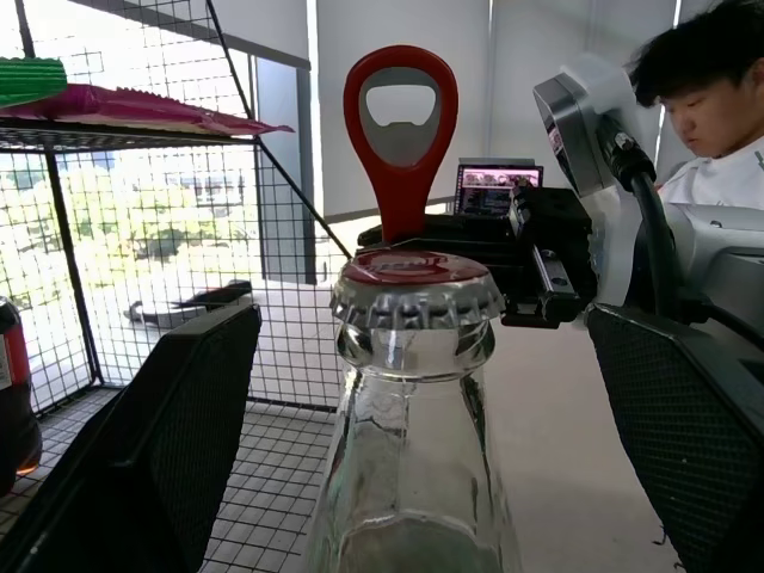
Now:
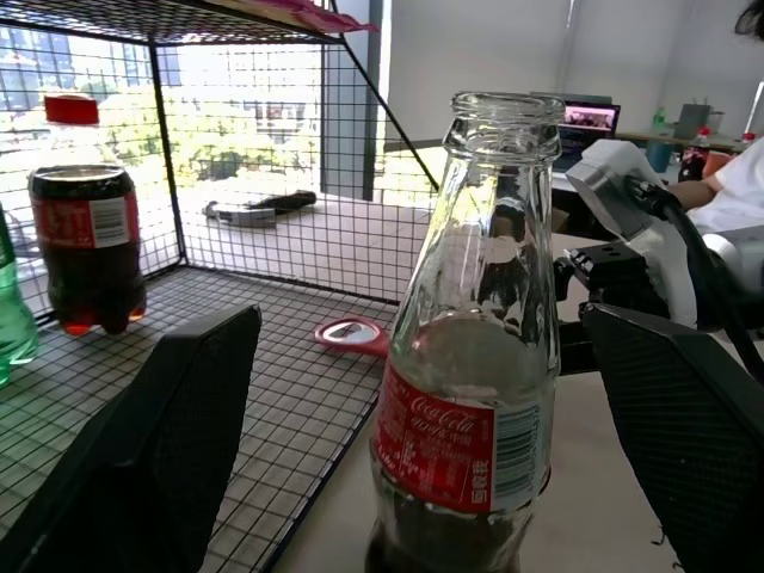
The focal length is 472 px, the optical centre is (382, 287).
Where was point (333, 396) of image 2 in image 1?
[270, 558]
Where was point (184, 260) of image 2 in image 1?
[98, 380]
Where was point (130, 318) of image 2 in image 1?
[19, 473]
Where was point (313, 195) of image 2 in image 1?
[249, 285]
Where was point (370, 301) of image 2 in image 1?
[312, 413]
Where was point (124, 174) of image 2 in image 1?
[5, 306]
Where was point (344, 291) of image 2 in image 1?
[282, 404]
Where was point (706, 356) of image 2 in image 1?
on the gripper
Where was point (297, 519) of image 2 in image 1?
out of view
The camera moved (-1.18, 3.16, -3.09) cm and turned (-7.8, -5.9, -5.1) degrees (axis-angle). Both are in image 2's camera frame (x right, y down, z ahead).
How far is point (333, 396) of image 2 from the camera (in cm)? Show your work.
In image 1: (270, 558)
Lens distortion: small
Corrected for the turn = (270, 558) rotated by (7.8, 5.9, 5.1) degrees = (307, 466)
Shift in y = 466 − 396 = 70 px
Pixels from centre = 466 − 287 = 179 px
Depth = (focal length × move down − pixels from centre × move ahead) ÷ shift = (472 × 3.16 − 179 × (-3.09)) ÷ 70 = (1491.52 − (-553.11)) ÷ 70 = 2044.63 ÷ 70 = 29.2 cm
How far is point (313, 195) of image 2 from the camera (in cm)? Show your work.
In image 1: (249, 285)
Lens distortion: small
Corrected for the turn = (249, 285) rotated by (7.8, 5.9, 5.1) degrees = (303, 212)
Shift in y = 212 − 195 = 17 px
Pixels from centre = 212 − 287 = -75 px
Depth = (focal length × move down − pixels from centre × move ahead) ÷ shift = (472 × 3.16 − (-75) × (-3.09)) ÷ 17 = (1491.52 − 231.75) ÷ 17 = 1259.77 ÷ 17 = 74.1 cm
